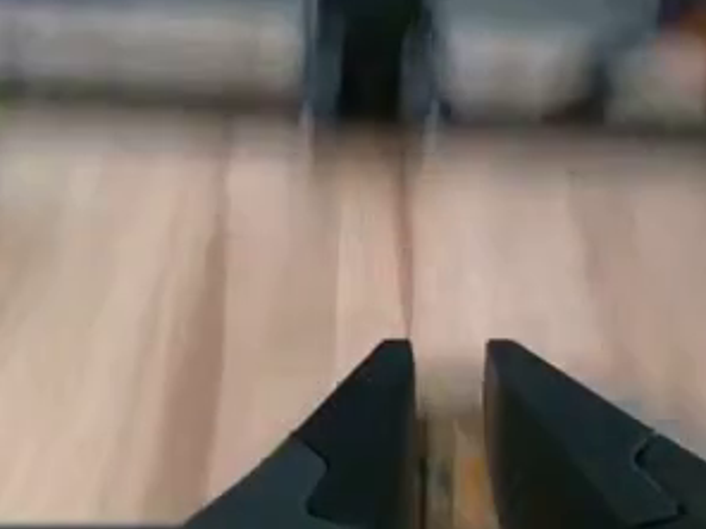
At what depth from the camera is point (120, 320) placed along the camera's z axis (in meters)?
0.493

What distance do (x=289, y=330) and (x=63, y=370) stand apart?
13.6 cm

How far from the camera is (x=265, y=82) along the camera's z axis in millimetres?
695

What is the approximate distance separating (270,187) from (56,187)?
0.161m

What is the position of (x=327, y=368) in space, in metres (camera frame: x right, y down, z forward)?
(-0.015, 0.063, 0.473)

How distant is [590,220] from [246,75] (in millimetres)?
333

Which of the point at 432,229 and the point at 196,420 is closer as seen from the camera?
the point at 196,420

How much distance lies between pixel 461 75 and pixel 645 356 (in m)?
0.329

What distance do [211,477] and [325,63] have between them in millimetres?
386

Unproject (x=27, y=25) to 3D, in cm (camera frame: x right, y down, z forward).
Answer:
(-31.6, -23.3, 75.2)

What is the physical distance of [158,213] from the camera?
0.571 metres

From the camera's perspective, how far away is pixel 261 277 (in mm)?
528

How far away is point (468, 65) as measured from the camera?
2.372ft

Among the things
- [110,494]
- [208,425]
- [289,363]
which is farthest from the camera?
[289,363]

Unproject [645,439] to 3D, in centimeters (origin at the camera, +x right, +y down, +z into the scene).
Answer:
(2.8, 1.7, 7.2)

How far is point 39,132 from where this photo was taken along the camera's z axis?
63.7 centimetres

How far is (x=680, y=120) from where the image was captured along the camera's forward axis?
2.222ft

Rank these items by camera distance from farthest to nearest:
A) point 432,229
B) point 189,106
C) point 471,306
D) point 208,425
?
point 189,106 → point 432,229 → point 471,306 → point 208,425

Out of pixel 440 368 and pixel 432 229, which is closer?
pixel 440 368

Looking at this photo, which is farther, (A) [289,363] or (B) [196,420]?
(A) [289,363]

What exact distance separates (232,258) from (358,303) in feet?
0.316

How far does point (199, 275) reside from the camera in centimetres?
52.7

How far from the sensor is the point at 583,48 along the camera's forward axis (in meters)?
0.773
